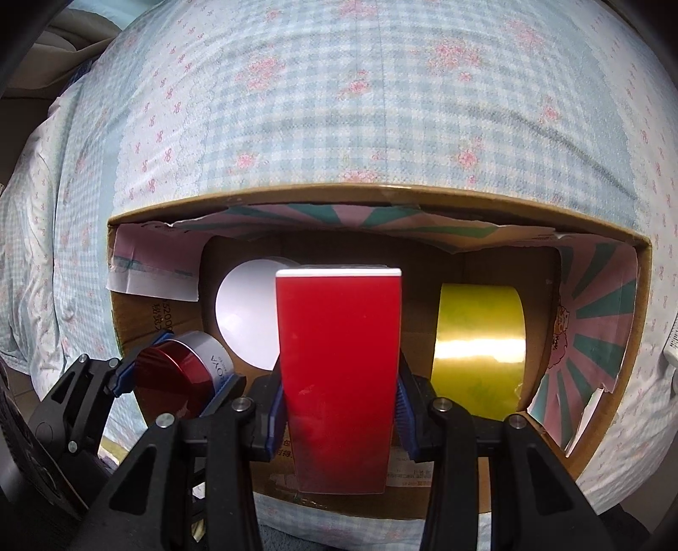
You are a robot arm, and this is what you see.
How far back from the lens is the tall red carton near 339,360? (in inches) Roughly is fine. The camera is 3in from the tall red carton near 339,360.
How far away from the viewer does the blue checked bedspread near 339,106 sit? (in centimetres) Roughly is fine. I'd say 16cm.
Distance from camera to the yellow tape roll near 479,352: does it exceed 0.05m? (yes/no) Yes
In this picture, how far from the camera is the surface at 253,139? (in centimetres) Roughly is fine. Close to 18cm.
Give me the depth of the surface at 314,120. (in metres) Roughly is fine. The camera is 0.17m from the surface at 314,120.
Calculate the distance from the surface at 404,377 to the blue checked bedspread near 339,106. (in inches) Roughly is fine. My estimate is 7in.
